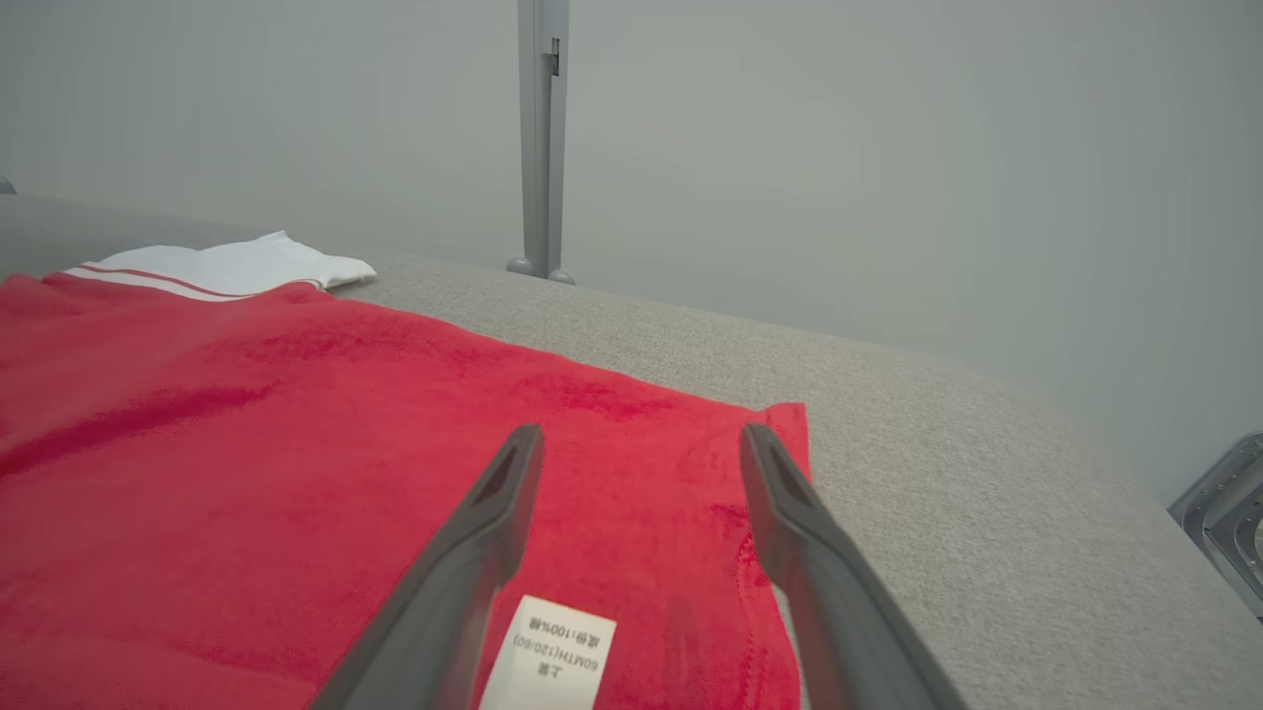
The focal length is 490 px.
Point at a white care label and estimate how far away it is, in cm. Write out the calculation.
Position in the image: (550, 662)
Edge pixels: (499, 650), (599, 681)
Apparent size = sqrt((599 - 499)^2 + (681 - 650)^2) = 105 px
Real size ≈ 2.5 cm
Distance = focal length * real size / apparent size = 490 * 2.5 / 105 = 11.7 cm
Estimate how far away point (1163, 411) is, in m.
0.577
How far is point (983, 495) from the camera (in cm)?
22.2
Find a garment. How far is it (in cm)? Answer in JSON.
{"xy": [252, 440], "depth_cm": 17.9}
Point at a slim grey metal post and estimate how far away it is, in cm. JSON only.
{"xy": [537, 262], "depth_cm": 67.1}
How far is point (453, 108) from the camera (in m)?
0.577
